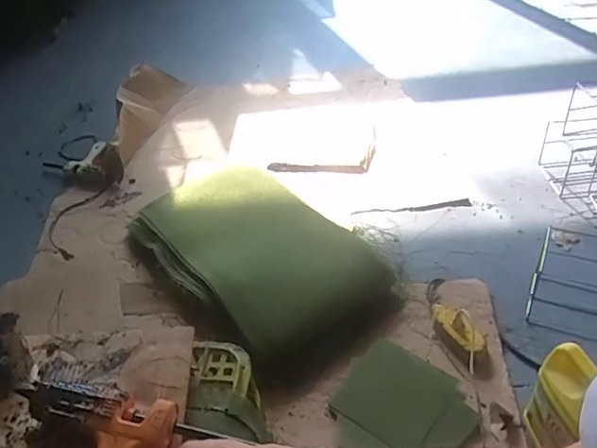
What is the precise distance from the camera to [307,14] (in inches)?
93.82

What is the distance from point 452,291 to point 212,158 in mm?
799

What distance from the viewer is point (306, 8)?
7.922ft

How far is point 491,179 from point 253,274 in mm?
675

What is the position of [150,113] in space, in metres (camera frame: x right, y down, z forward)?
(-0.473, -0.352, 1.706)

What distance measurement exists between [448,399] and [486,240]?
429 millimetres

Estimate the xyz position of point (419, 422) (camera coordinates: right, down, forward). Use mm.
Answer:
(207, 339, 910)

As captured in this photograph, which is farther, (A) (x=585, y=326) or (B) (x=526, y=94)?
(B) (x=526, y=94)

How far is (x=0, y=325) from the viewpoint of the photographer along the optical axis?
1.986 feet

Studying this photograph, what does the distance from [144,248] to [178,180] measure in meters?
0.30

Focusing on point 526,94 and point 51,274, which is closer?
point 51,274

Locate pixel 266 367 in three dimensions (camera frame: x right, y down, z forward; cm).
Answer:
(-5.9, 26.5, 98.7)

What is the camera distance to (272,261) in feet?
3.61

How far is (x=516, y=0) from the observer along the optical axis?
2124 millimetres

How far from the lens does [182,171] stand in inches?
59.61

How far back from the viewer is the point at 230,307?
1.01 meters

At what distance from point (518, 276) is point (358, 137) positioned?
62.5cm

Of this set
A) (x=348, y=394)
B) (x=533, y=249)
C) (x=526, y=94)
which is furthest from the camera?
(x=526, y=94)

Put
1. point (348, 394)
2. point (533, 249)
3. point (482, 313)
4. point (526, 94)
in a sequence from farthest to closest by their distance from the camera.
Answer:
1. point (526, 94)
2. point (533, 249)
3. point (482, 313)
4. point (348, 394)

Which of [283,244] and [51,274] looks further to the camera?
[51,274]

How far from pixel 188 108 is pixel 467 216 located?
0.99 meters

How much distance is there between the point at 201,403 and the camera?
63.3cm

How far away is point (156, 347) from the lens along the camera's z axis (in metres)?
0.67
